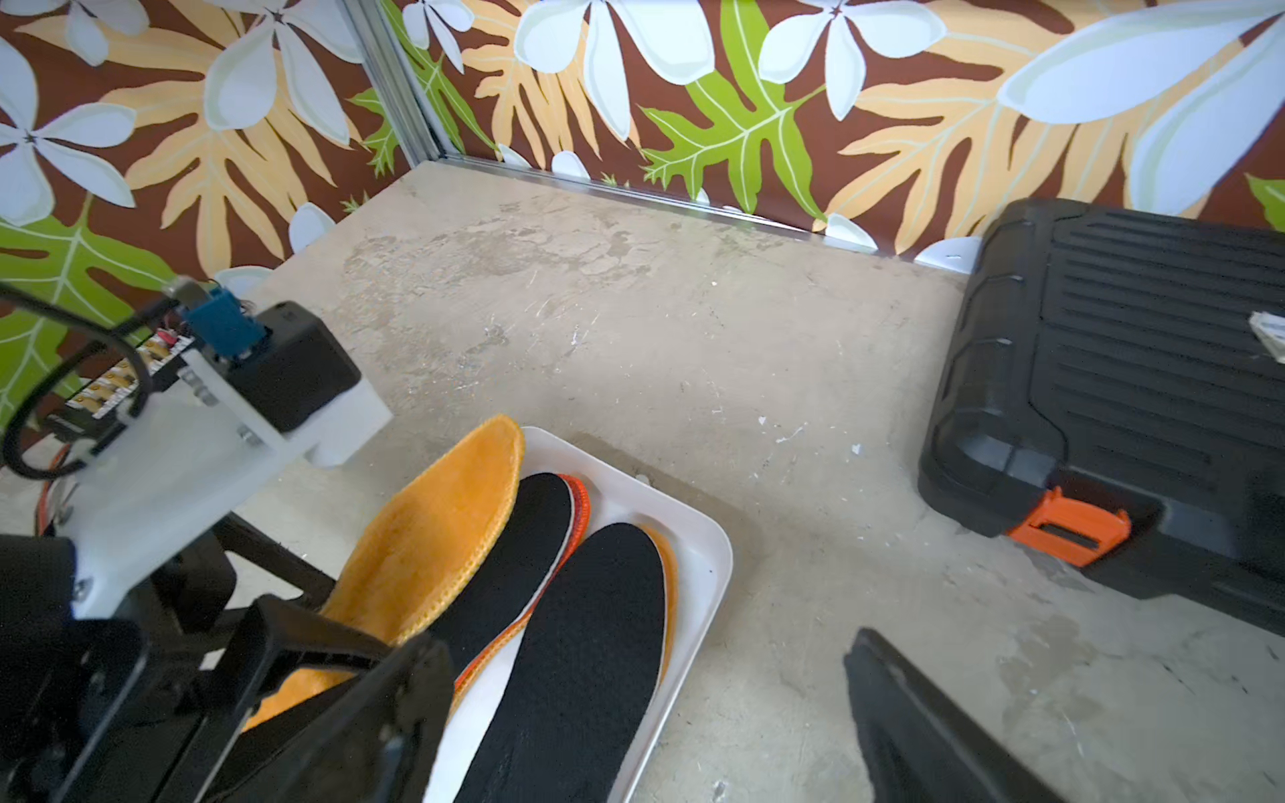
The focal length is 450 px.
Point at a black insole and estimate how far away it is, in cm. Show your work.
Location: (586, 664)
Edges: (517, 652), (647, 706)
Size in the image = sqrt((647 - 517)^2 + (706 - 652)^2) = 141 px
Real size: about 7.8 cm
Distance = focal length * real size / size in the image = 450 * 7.8 / 141 = 24.9 cm
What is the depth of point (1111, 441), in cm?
23.8
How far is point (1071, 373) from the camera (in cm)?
26.6
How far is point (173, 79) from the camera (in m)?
0.482
